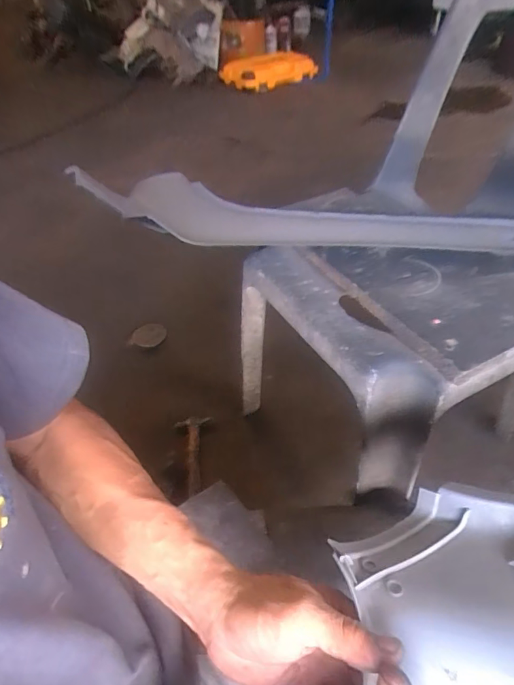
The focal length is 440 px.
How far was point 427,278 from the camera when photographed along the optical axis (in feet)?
1.712

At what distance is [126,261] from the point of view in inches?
79.04

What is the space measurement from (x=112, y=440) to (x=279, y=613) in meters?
0.189

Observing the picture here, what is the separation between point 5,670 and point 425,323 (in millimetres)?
438

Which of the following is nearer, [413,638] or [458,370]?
[413,638]

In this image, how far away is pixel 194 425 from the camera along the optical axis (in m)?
0.903

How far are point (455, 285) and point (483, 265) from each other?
2.31 inches

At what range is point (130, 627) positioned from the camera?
33.8cm

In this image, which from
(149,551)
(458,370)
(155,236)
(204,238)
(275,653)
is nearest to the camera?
(275,653)

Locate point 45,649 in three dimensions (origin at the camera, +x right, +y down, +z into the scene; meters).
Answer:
(-0.121, 0.176, 0.251)

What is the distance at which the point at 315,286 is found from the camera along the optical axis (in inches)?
22.18

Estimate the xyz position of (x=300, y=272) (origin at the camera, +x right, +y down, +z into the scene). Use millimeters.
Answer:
(58, -92, 578)

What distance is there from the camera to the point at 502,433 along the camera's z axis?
807mm

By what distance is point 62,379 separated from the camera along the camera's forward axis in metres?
0.325

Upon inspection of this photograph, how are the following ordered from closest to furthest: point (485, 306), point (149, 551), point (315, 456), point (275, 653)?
point (275, 653) < point (149, 551) < point (485, 306) < point (315, 456)

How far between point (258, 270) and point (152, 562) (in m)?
0.405

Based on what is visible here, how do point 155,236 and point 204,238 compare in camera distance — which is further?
point 155,236

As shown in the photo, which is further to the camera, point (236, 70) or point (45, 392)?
point (236, 70)

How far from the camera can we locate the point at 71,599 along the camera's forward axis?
31.0 cm

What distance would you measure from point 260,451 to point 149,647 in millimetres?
517

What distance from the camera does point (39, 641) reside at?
0.806 ft

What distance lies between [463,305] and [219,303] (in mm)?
871

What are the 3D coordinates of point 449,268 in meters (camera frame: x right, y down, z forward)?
(0.232, -0.089, 0.531)
